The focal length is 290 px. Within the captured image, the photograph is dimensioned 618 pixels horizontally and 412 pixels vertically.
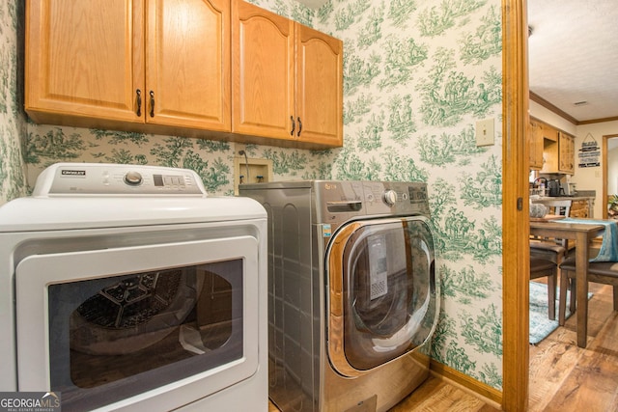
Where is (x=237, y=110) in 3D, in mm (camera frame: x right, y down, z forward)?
(-396, -526, 1574)

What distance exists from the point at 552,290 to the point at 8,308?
10.3ft

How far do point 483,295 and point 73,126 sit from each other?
2170mm

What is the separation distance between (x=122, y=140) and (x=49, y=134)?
0.95 feet

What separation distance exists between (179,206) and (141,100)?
0.79 m

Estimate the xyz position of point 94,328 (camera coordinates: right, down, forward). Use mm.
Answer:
(-562, 321, 748)

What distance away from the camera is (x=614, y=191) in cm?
727

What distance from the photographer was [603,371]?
1.61 metres

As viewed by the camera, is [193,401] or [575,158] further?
[575,158]

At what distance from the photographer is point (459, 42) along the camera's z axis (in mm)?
1428

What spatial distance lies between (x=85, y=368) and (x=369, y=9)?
2.27m

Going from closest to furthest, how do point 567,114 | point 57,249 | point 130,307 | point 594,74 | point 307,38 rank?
point 57,249
point 130,307
point 307,38
point 594,74
point 567,114

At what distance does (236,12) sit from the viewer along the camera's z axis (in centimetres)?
155

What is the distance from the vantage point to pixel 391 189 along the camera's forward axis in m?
1.30

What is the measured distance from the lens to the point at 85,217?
0.69m

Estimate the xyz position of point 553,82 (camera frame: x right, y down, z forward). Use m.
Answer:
(3.35, -1.69, 3.92)

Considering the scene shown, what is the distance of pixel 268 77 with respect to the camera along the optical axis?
1693 mm

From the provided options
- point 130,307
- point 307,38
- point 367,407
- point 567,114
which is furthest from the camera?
point 567,114

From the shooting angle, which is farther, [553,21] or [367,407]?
[553,21]

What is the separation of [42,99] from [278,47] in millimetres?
1194

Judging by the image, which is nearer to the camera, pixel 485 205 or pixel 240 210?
pixel 240 210

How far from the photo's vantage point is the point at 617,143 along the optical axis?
295 inches

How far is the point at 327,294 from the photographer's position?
1063 mm
